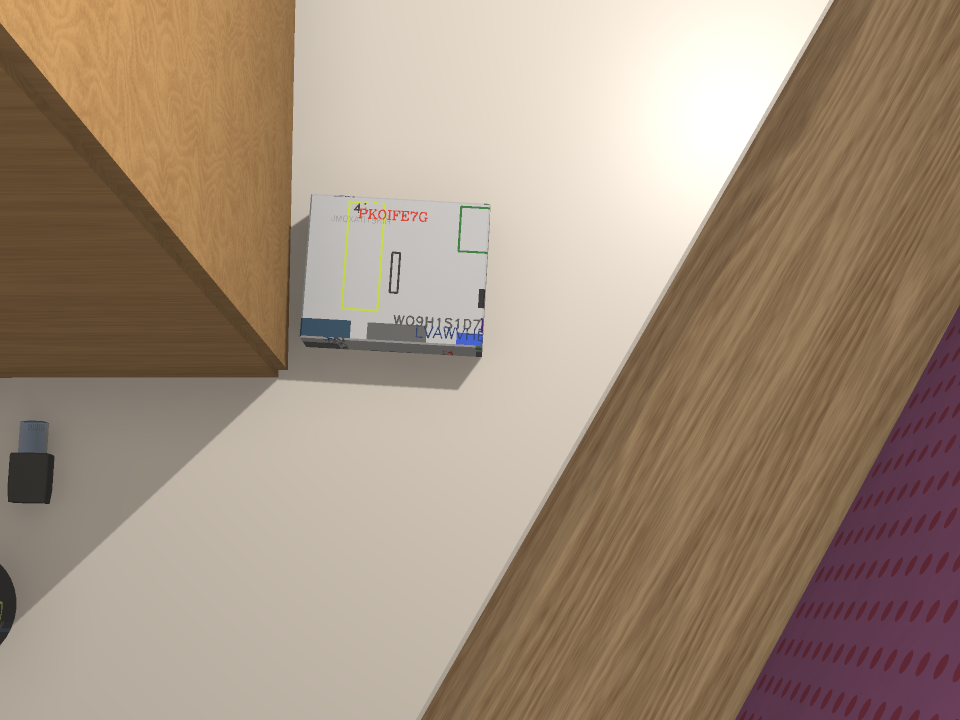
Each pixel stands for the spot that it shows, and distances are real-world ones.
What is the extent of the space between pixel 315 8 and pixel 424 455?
0.748 feet

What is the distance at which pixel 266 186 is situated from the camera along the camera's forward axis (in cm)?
64.1

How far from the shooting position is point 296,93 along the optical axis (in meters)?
0.732

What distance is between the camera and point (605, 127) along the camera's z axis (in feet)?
2.390

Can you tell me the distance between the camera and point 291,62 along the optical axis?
72.4cm

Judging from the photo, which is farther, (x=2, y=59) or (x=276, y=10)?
(x=276, y=10)

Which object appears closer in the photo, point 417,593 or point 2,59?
point 2,59

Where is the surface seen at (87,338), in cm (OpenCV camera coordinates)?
(-15.9, -0.9, 60.6)

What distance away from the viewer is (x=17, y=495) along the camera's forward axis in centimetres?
68.9

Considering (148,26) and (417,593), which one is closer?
(148,26)

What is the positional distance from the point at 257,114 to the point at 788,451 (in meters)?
0.943

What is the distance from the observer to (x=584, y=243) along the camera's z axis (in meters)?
0.719

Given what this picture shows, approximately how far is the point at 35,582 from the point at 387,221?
0.766ft

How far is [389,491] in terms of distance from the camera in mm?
700

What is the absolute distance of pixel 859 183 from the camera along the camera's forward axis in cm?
149.6

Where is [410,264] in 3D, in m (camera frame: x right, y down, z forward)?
(-0.032, -0.044, 0.689)

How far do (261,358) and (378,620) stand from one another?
0.442 feet

